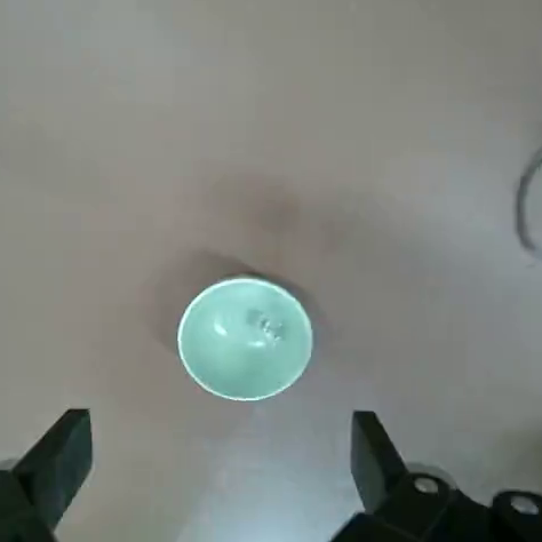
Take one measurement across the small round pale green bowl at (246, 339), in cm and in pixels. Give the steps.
Physical size ≈ 12.6 cm
Edge pixels: (177, 339), (312, 339)
Apparent size = 312 - 177 = 135 px
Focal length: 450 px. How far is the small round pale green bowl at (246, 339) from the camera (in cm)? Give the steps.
Depth = focal length × physical size / apparent size = 450 × 12.6 / 135 = 42.0 cm
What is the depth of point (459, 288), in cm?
44.3
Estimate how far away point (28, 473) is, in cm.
10.6
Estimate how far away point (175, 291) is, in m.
0.45
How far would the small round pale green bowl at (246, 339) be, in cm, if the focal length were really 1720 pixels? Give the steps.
Depth = focal length × physical size / apparent size = 1720 × 12.6 / 135 = 160.5 cm
